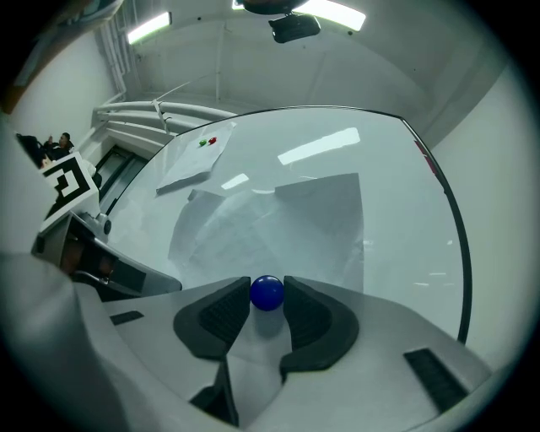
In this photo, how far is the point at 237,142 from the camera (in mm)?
309

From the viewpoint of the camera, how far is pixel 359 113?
30.0cm

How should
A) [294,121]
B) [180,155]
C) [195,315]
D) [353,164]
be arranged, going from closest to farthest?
[195,315] < [353,164] < [294,121] < [180,155]

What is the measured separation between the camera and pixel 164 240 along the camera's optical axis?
0.179 metres

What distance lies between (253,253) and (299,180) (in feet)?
0.391

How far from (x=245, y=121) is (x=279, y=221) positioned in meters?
0.459

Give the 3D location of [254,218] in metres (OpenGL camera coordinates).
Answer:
(-0.019, -0.007, -0.156)

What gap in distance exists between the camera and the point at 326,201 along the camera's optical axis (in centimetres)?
14.9

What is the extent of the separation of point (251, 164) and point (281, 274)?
0.651ft

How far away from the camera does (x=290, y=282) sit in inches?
3.69

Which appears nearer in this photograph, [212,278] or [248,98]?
[212,278]

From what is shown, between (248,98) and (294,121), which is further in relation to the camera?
(248,98)

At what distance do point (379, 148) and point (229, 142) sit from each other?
1.198ft

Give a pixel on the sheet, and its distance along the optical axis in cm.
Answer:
(278, 224), 14.7 cm

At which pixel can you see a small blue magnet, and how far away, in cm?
(267, 292), 10.1 cm

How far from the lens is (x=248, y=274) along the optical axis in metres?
0.124

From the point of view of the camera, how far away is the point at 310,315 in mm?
63

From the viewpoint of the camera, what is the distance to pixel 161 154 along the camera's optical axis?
1.734 feet

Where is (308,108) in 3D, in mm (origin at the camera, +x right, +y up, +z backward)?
(140, 383, -378)
